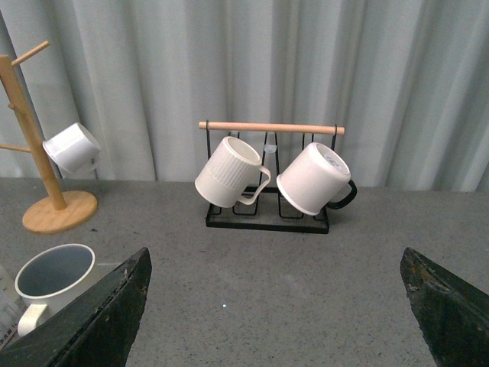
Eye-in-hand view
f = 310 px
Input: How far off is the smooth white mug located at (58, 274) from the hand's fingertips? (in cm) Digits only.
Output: 38.4
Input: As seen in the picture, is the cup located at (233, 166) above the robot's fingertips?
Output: yes
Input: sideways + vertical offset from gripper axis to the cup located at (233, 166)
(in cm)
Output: left 2.7, down 14.1
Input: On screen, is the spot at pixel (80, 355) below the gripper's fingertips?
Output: yes
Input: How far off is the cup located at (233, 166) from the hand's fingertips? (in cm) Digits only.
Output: 38.1
